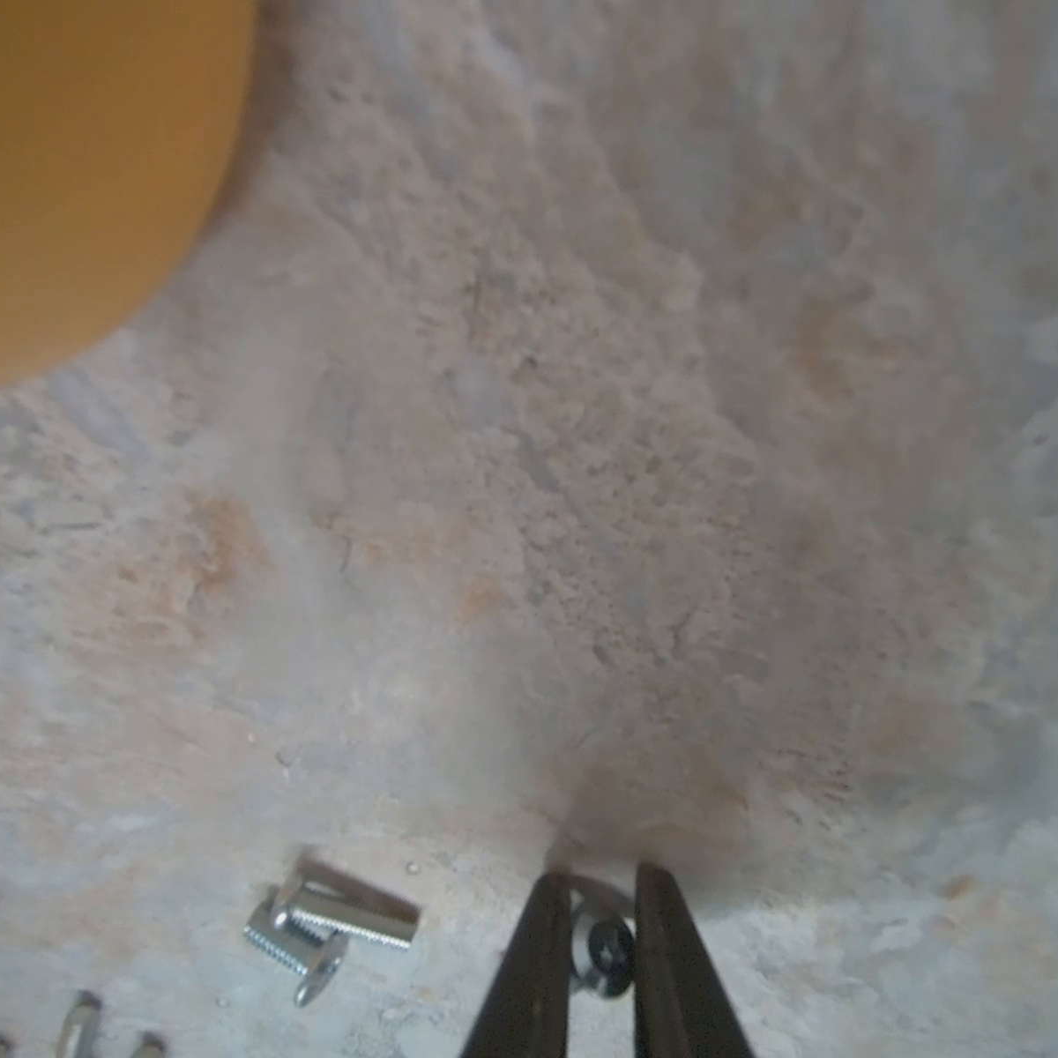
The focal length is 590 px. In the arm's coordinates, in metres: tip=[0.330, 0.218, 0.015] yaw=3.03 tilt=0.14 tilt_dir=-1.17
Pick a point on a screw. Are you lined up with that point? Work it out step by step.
Screw: pixel (312, 957)
Going straight down, the gripper lands at: (605, 899)
Error right in the image: about -0.049 m
Error up in the image: about -0.014 m
Image right, in the arm's axes = (cos(yaw), sin(yaw)) = (cos(3.03), sin(3.03)) = (-0.994, 0.111)
Image up, in the arm's axes = (-sin(yaw), cos(yaw)) = (-0.111, -0.994)
Move = error right * image right + error up * image up = -0.049 * (-0.994, 0.111) + (-0.014) * (-0.111, -0.994) = (0.050, 0.008) m
Goal = tip + move = (0.330, 0.218) + (0.050, 0.008) = (0.380, 0.226) m
Distance to move = sqrt(0.050^2 + 0.008^2) = 0.051 m
Lined up (within 0.02 m)? 0.051 >= 0.02, so no
